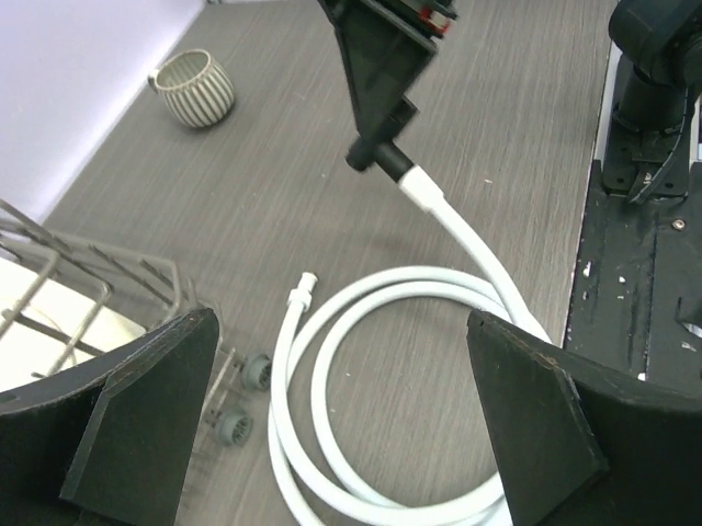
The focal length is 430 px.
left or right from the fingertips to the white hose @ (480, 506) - right
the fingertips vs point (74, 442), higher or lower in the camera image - higher
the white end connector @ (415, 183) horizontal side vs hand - right
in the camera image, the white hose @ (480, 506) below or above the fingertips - below
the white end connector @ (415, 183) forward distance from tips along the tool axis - 16.7 cm
